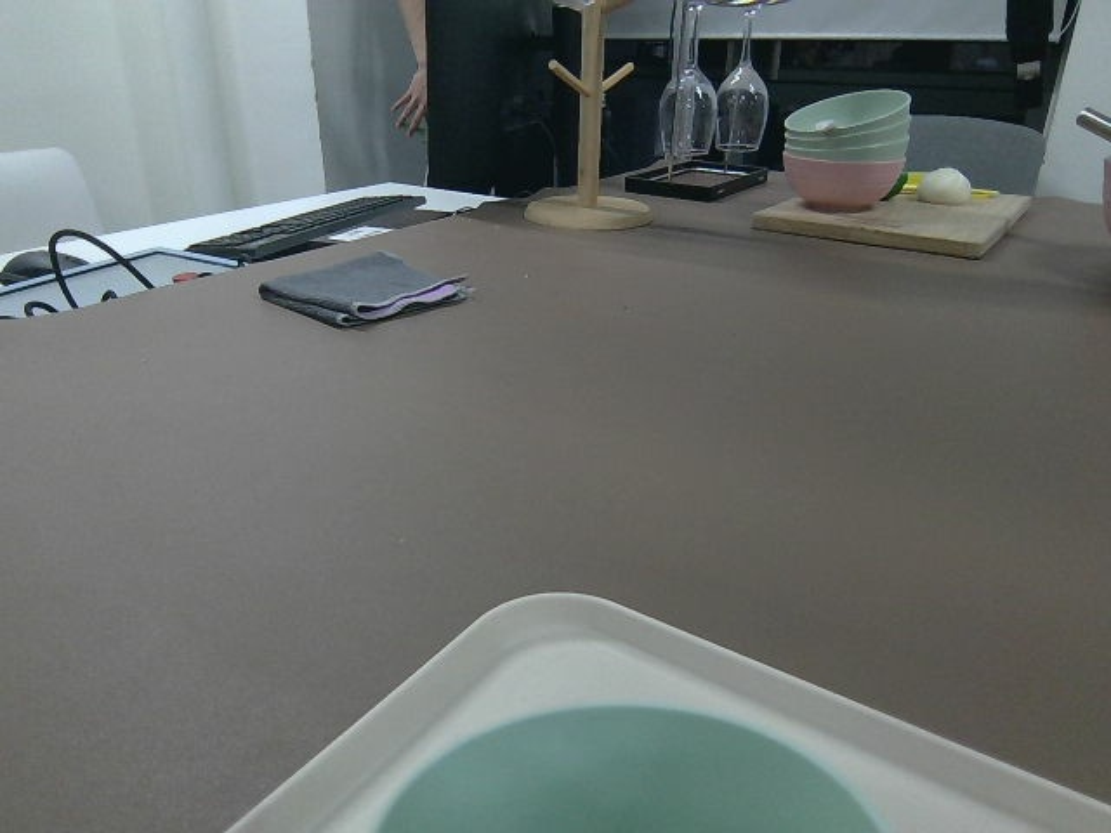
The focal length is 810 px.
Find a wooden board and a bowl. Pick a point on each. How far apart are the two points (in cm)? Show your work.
Wooden board: pixel (966, 229), depth ≈ 83.3 cm
Bowl: pixel (830, 186), depth ≈ 88.7 cm
Gap in the image plane ≈ 13.6 cm
Depth gap = 88.7 - 83.3 = 5.4 cm
Straight-line distance = sqrt(gap in the image plane^2 + depth gap^2) = sqrt(13.6^2 + 5.4^2) = 14.6 cm
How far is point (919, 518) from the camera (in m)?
0.357
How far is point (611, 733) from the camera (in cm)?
22.9
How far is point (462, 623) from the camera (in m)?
0.290
